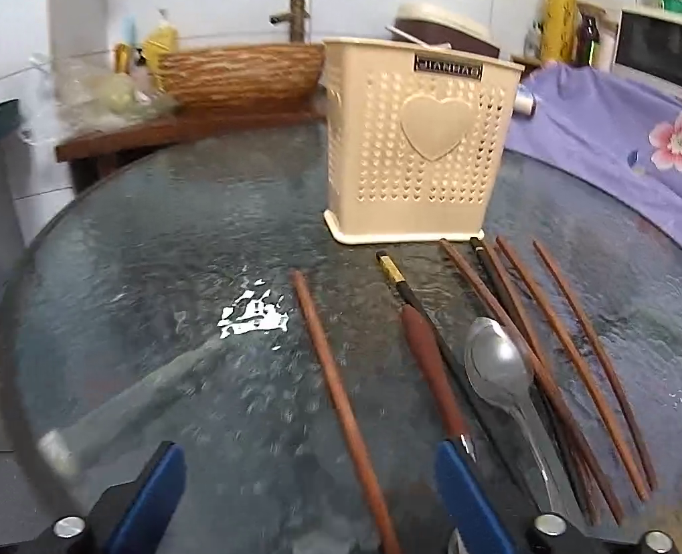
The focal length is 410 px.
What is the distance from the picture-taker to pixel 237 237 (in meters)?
0.329

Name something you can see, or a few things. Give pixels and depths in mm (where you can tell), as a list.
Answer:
- black gold-tipped chopstick (391, 269): 283 mm
- woven basket (240, 72): 721 mm
- round glass table (153, 300)
- cream perforated utensil holder (414, 152): 291 mm
- wooden-handled utensil (431, 353): 211 mm
- metal spoon (498, 360): 202 mm

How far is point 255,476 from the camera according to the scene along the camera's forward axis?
155 mm

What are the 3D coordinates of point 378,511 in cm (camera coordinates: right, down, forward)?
(1.6, 9.2, 14.3)

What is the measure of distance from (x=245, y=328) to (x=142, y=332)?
6.4 centimetres

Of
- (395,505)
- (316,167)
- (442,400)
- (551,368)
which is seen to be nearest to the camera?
(395,505)

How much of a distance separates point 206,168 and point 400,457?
428 millimetres

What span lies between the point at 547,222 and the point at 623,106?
72.2 centimetres

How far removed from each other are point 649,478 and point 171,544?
0.773ft

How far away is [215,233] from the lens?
331 mm

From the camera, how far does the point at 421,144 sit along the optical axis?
28.6 centimetres

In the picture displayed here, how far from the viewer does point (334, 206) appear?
33.0 cm

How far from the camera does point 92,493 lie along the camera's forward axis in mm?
134

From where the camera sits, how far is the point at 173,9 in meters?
0.928

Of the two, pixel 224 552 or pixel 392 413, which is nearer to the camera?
pixel 224 552

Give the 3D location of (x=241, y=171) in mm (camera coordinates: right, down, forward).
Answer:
(-116, -128, 470)

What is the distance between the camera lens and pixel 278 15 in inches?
35.83
